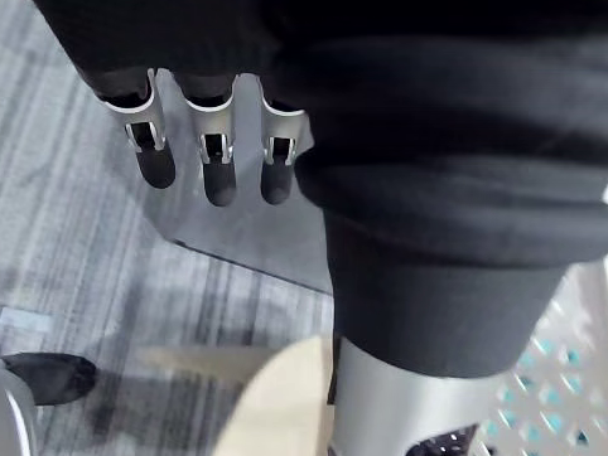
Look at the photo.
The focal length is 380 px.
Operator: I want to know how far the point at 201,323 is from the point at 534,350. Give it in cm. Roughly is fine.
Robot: 54
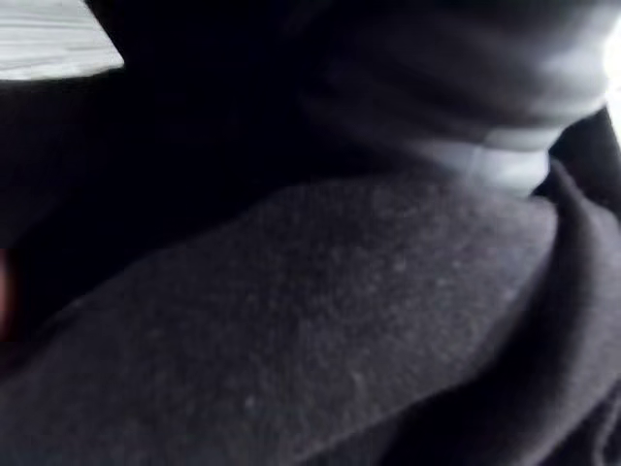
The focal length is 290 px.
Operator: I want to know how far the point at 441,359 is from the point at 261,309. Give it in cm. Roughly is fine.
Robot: 4
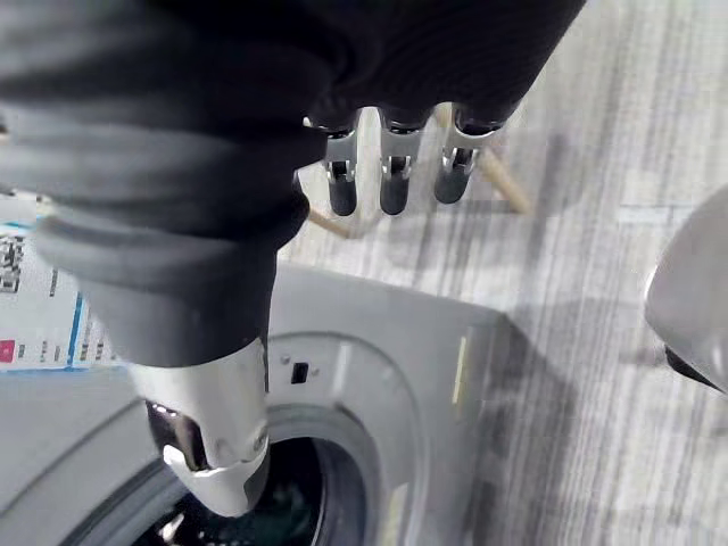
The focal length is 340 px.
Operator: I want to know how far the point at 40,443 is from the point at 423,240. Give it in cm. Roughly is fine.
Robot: 64
